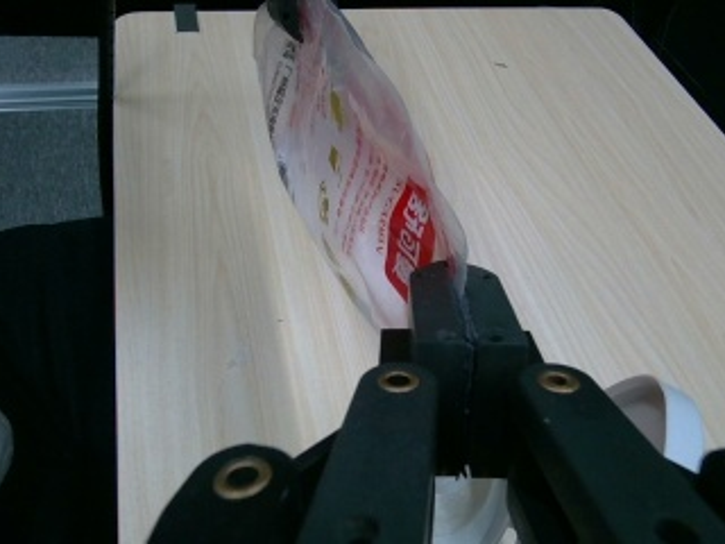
pixel <234, 69> depth estimate: 472mm
pixel <152, 155> depth estimate: 407mm
pixel <84, 46> depth estimate: 1417mm
pixel <211, 486> depth estimate: 58mm
pixel <7, 298> depth estimate: 406mm
pixel <576, 114> depth estimate: 490mm
